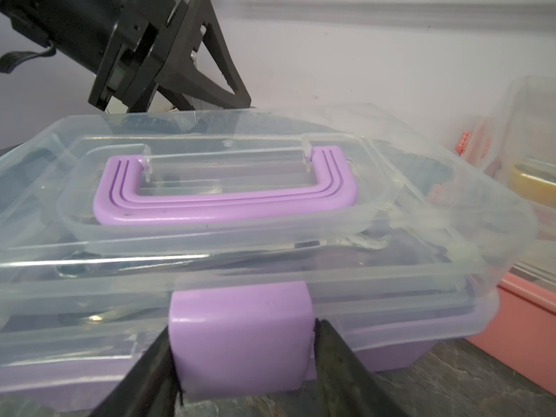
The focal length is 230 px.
In this image, is the purple latch located at (239, 330) narrower than 30 mm?
[1] No [2] Yes
[1]

Which one's nearer, the lid located at (202, 219) or the purple latch located at (239, 330)?
[1] the lid [2] the purple latch
[2]

